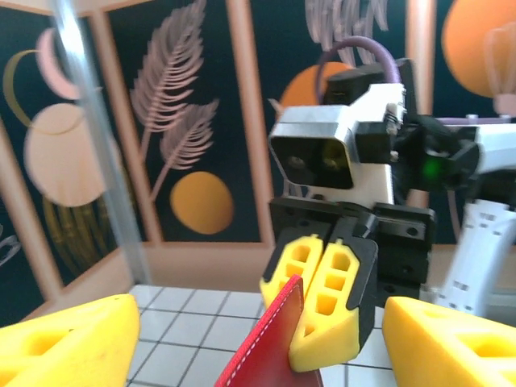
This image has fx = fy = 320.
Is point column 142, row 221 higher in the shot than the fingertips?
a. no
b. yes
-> b. yes
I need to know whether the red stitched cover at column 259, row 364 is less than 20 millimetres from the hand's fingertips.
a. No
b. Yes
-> a. No
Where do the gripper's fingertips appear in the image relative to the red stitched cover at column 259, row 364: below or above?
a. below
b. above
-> b. above
